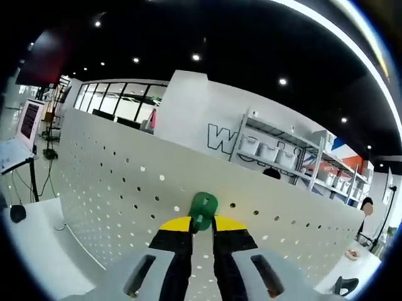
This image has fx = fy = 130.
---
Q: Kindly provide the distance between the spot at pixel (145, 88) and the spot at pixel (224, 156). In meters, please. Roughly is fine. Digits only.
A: 3.1
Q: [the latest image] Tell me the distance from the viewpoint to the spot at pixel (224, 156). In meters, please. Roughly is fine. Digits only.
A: 2.5
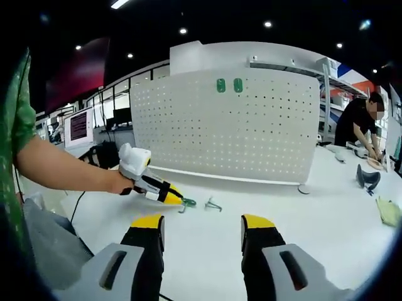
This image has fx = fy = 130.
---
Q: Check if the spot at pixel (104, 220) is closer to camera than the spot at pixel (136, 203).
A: yes
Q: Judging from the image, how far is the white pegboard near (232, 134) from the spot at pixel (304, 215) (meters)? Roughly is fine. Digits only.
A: 0.3
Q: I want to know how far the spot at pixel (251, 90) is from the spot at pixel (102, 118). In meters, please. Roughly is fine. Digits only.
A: 6.4
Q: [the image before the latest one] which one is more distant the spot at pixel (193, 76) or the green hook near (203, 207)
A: spot at pixel (193, 76)
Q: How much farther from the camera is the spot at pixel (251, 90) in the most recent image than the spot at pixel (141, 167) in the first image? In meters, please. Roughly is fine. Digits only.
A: 0.2
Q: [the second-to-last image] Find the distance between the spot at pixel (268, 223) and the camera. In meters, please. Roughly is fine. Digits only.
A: 0.1
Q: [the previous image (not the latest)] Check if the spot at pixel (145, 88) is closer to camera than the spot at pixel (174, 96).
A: no
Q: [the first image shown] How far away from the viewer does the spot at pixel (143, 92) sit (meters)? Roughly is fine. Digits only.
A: 3.3
